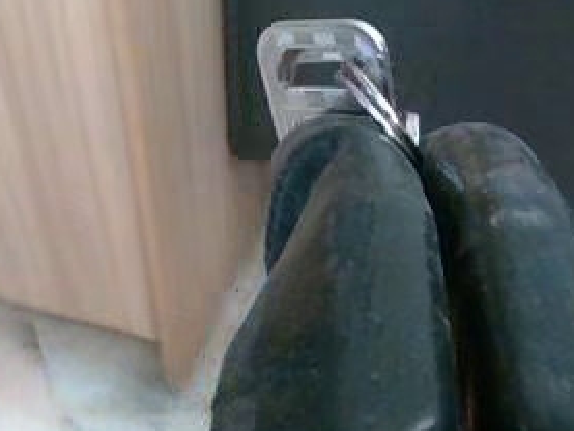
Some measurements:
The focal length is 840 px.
Q: What's the depth of the spot at [96, 322] in this frame? Report lengths in cm.
A: ~91.8 cm
Q: Depth of the spot at [94, 102] from the viewer? Report lengths in cm.
A: ~68.4 cm
Q: quick q: the spot at [235, 365] under 3 cm from the cam? (Y/N)
A: N
Q: Is the spot at [181, 423] at less than 50 cm from the camera? (Y/N)
A: N
Q: What is the depth value of the spot at [67, 384]? Report lengths in cm.
A: ~97.1 cm
Q: What's the straight distance from the spot at [463, 195] over to the spot at [94, 102]? Report lengths in cm.
A: ~63.6 cm
